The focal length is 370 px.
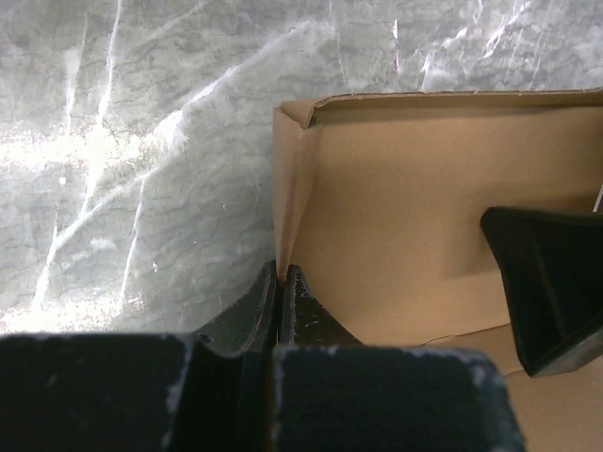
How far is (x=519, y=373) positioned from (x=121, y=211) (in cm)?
22.1

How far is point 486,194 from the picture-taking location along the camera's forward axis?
0.596 ft

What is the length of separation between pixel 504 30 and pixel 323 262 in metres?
0.170

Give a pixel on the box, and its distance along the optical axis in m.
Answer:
(415, 188), 0.169 m

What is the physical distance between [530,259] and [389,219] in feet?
0.199

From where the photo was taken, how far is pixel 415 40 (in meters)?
0.189

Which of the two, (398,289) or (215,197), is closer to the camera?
(215,197)

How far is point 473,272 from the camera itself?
0.651ft

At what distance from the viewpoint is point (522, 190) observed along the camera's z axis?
18.9 centimetres

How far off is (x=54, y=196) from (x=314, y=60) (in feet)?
0.418

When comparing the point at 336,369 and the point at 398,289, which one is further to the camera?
the point at 398,289

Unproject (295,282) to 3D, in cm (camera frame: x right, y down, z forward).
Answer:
(-0.2, 1.8, 11.9)

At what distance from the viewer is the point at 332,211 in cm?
16.0

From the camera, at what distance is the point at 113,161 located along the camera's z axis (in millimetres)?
152

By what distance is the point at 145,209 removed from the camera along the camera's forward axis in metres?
0.158

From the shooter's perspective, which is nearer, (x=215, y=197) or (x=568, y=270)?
(x=568, y=270)

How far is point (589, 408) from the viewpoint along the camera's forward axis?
191 mm

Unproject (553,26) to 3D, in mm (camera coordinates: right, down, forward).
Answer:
(151, -120, 217)
